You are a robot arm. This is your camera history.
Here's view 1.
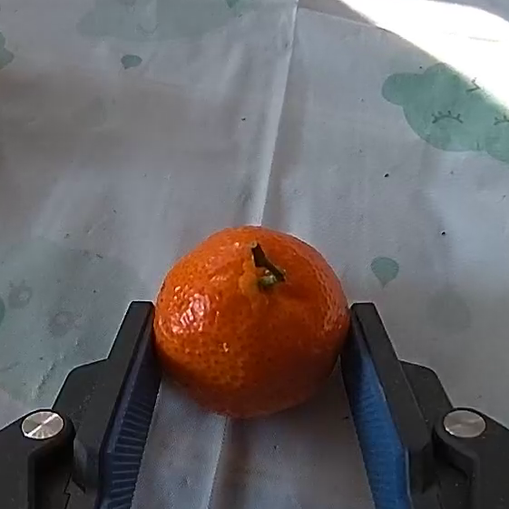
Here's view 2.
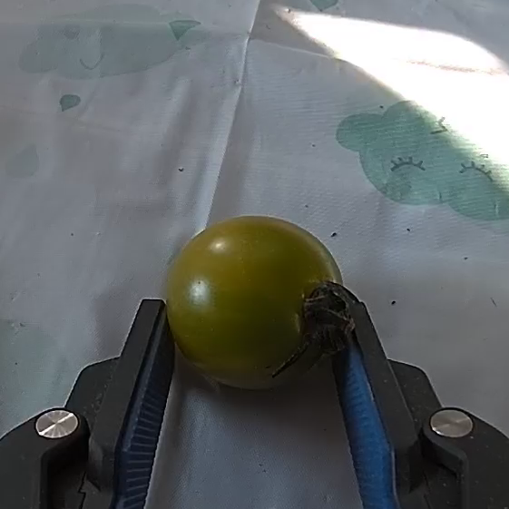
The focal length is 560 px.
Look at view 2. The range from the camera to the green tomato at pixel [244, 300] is one hundred two millimetres.
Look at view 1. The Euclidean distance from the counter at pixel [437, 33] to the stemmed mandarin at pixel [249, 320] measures one hundred fifty-four millimetres.
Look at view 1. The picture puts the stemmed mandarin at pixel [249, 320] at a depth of ninety-seven millimetres.
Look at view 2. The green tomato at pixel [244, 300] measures thirty-one millimetres across.
